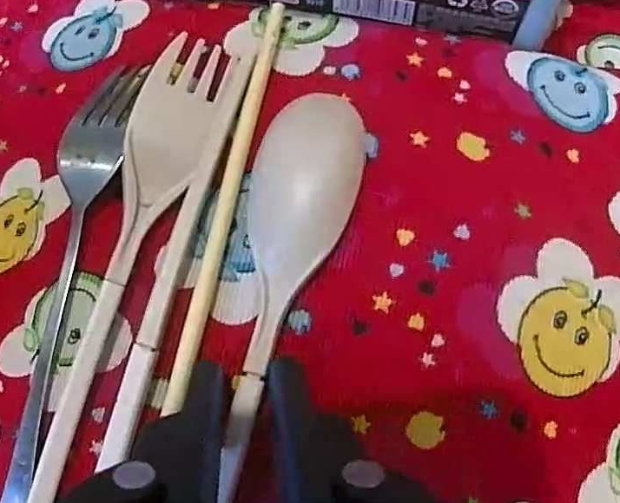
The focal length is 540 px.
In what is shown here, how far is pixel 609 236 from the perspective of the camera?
12.8 centimetres

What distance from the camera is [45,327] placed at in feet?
0.437

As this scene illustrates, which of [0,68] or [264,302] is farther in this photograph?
[0,68]

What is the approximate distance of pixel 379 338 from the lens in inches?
4.93

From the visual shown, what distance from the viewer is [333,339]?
0.126 meters

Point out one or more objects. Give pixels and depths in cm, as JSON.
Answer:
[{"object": "metal fork", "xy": [75, 192], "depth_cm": 13.6}, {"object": "loose chopstick", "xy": [232, 192], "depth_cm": 13.6}, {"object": "beige spoon", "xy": [293, 192], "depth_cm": 13.0}, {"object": "beige fork", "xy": [154, 192], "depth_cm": 13.6}]

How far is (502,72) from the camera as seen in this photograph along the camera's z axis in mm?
146

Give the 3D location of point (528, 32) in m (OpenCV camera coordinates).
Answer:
(0.072, -0.069, 0.151)

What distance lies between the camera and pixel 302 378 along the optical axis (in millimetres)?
111

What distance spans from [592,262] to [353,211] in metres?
0.065

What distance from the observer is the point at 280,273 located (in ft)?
0.418

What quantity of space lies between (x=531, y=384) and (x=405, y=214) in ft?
0.174

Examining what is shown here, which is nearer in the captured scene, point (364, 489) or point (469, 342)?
point (364, 489)

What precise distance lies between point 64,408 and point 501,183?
126mm

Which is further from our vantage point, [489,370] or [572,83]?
[572,83]

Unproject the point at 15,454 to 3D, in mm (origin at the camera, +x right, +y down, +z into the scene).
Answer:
(-78, 57, 121)

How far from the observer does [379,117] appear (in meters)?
0.143

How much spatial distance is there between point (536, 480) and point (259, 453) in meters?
0.067
